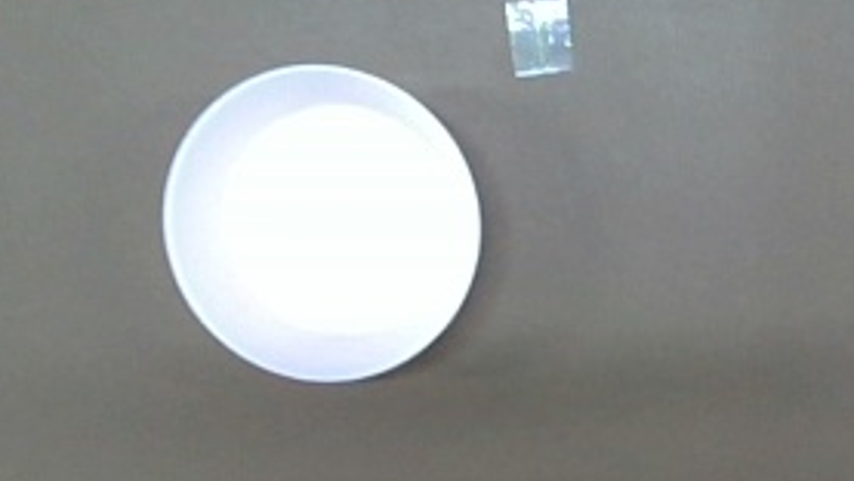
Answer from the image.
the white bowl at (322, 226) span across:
123 millimetres.
